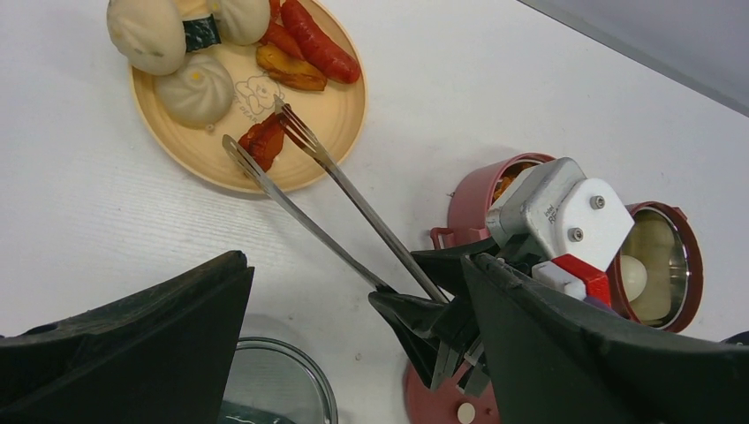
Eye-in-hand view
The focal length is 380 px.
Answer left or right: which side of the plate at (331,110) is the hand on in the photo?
Right
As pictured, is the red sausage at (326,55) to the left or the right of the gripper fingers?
Left
